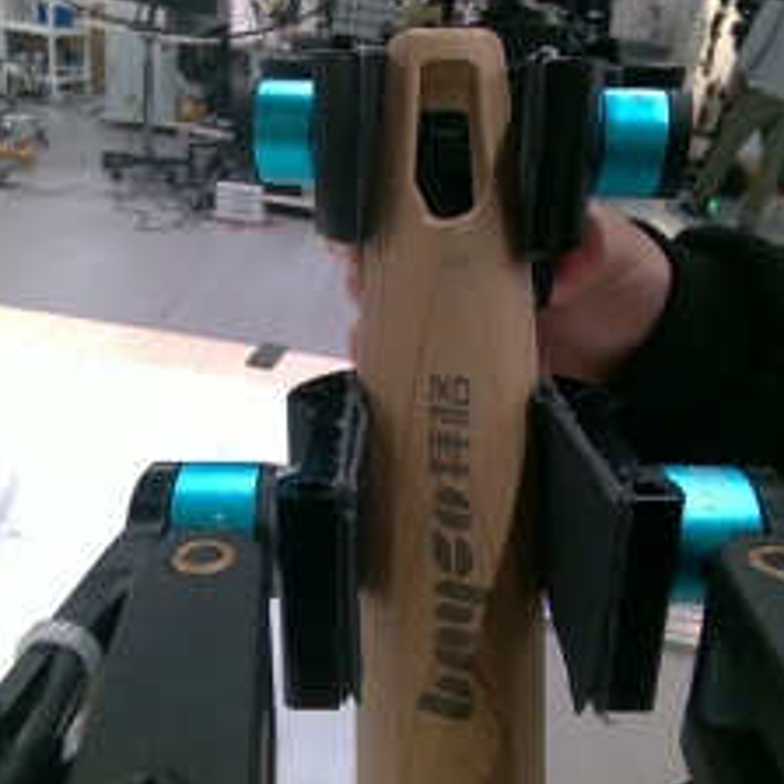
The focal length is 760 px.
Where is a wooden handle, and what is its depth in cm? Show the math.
Position in the image: (449, 740)
Opposite edges: (369, 425), (526, 425)
Size in the image = 526 - 369 = 157 px
Actual size ≈ 1.8 cm
Distance from the camera = focal length × actual size / size in the image = 760 × 1.8 / 157 = 8.7 cm
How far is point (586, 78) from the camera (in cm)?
10.3
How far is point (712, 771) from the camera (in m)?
0.072
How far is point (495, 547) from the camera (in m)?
0.086
